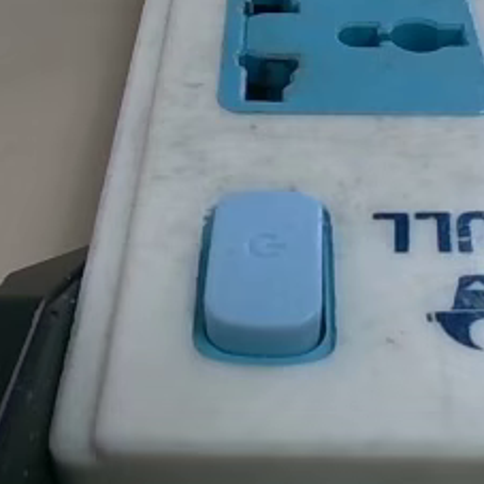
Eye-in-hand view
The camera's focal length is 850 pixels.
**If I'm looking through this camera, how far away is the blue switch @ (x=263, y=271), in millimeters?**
78 millimeters

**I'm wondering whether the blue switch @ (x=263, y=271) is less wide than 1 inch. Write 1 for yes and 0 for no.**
1

